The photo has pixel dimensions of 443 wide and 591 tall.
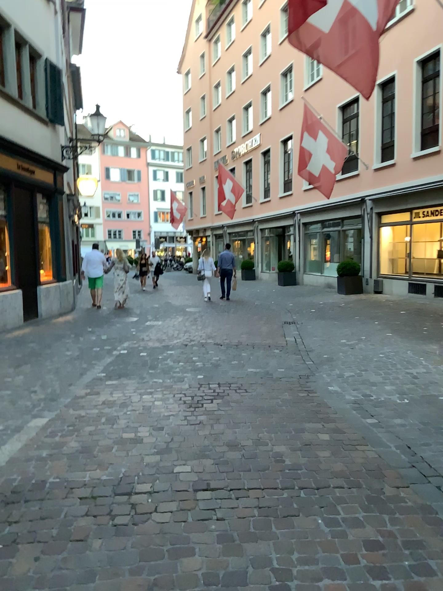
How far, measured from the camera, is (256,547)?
7.43 ft

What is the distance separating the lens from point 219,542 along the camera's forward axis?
2299 millimetres

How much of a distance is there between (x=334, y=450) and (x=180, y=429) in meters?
1.19

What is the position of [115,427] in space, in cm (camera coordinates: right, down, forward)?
(-83, 109, 391)

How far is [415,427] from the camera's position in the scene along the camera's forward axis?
12.6ft

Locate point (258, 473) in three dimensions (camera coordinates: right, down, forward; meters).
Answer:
(0.23, 1.14, 3.05)

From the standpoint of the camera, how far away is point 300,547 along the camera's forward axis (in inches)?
89.1

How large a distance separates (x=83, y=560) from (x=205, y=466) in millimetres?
1085

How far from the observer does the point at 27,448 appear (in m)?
3.57

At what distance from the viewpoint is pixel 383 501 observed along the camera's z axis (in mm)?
2697

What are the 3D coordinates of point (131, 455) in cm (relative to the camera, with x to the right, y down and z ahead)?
(-61, 113, 338)

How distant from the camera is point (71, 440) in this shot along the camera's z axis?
3.65 m

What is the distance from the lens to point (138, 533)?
2.40m

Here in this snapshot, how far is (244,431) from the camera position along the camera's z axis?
3779 millimetres
